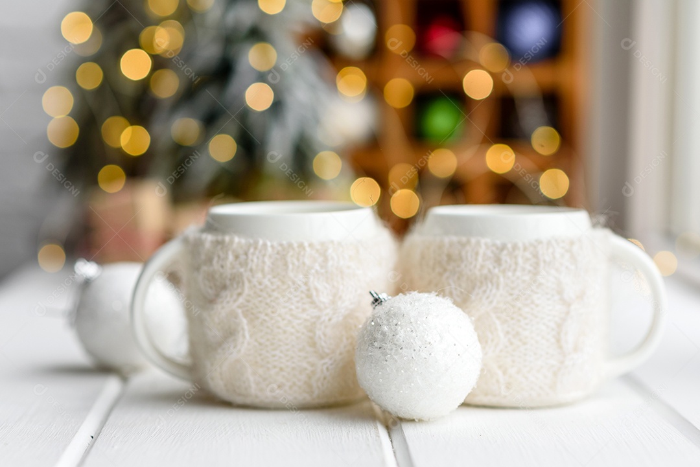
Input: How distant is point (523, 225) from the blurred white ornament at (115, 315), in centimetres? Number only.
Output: 22.8
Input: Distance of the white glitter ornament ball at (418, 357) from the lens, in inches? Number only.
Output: 19.4
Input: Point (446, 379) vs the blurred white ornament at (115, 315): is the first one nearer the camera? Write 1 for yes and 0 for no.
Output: 1
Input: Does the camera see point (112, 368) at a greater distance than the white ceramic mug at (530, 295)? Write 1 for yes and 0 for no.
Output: 1
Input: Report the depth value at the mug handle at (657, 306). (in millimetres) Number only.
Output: 543
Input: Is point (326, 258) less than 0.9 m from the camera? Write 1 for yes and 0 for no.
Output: 1
